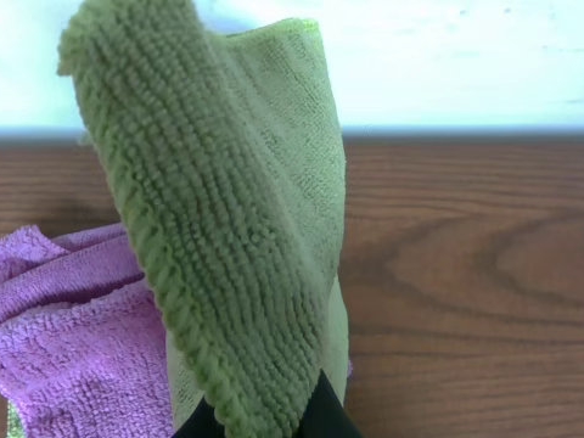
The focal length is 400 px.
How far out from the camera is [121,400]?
0.176 metres

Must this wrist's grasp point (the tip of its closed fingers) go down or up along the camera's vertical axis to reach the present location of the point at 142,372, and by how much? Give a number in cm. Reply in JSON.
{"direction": "down", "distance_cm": 3.8}

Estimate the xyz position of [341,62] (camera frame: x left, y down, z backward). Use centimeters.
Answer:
(-3.5, -11.2, -28.6)

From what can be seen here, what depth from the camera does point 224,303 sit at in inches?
2.57

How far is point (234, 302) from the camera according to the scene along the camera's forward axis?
0.066 metres

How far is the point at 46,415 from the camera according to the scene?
0.167 m

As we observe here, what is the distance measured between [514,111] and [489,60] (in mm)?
79

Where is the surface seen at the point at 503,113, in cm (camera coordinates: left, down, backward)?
(-18.6, -9.3, -35.9)

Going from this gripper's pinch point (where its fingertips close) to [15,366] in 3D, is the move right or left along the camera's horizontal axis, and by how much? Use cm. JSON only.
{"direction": "left", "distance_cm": 11.1}

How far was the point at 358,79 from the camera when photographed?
0.303 m

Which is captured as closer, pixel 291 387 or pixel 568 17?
pixel 291 387

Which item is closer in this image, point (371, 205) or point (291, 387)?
point (291, 387)

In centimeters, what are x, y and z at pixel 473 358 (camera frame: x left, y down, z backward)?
(-11.9, 9.1, -26.5)

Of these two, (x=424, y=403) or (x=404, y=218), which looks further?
(x=404, y=218)

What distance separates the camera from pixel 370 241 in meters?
0.284

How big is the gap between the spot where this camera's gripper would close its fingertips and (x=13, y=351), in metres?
0.130

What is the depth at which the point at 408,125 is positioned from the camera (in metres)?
0.339

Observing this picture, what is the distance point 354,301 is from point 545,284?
14.4 centimetres

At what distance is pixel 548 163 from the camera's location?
338mm

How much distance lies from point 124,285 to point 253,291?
0.438 ft

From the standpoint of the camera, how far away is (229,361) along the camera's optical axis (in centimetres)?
6.4

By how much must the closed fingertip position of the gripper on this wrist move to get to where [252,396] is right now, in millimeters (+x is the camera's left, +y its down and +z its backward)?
(0, -5, 31)

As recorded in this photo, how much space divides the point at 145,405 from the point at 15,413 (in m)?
0.084

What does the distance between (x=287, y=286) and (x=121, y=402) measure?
148 mm

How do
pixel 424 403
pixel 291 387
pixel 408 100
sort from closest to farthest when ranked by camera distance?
pixel 291 387 < pixel 424 403 < pixel 408 100

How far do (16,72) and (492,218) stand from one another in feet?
1.149

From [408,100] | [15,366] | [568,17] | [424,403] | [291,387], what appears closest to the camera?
[291,387]
